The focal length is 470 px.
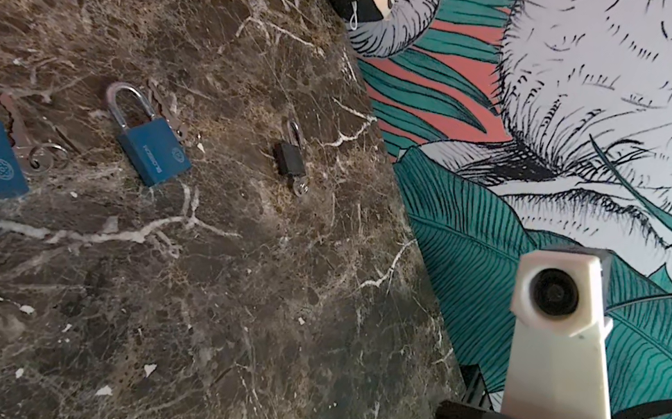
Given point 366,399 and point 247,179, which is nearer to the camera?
point 247,179

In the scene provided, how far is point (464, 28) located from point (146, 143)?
1.719ft

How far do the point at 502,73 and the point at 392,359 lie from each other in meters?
0.419

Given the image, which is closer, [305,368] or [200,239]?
[200,239]

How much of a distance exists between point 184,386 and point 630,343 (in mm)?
633

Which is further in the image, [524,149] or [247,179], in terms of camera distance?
[524,149]

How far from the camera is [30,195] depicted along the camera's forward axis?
27.6cm

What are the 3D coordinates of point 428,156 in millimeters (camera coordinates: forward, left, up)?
(745, -152, 78)

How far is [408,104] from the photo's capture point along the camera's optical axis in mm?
751

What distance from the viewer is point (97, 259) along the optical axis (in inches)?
11.50

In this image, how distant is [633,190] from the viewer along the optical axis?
604 mm

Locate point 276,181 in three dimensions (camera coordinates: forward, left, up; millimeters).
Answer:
(456, 52, 23)

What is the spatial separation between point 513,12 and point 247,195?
478mm

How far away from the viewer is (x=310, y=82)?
0.566 meters

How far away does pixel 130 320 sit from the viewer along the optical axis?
294mm

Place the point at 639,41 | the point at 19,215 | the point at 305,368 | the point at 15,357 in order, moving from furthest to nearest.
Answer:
the point at 639,41
the point at 305,368
the point at 19,215
the point at 15,357

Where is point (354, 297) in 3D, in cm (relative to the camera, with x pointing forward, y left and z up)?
(50.3, -2.2, -9.0)

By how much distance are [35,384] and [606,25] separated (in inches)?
27.24

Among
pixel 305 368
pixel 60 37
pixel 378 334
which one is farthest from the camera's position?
pixel 378 334

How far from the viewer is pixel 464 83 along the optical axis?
0.704 m

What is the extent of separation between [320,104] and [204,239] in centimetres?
26.1

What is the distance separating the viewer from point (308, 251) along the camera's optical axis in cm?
46.2

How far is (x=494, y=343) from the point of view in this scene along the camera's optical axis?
73.0 centimetres
